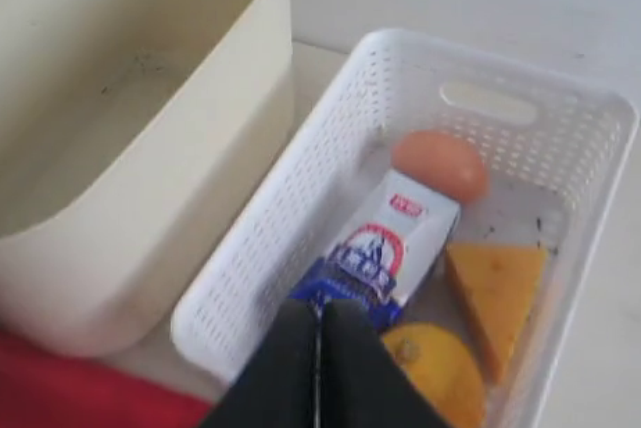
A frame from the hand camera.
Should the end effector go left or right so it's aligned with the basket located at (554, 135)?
right
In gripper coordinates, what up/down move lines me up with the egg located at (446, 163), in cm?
down: 6.0cm
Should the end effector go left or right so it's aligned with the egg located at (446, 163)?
right
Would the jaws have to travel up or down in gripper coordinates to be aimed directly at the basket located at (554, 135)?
down
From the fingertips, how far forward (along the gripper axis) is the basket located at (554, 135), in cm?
approximately 25.1cm
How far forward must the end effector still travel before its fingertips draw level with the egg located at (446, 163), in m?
approximately 0.253m
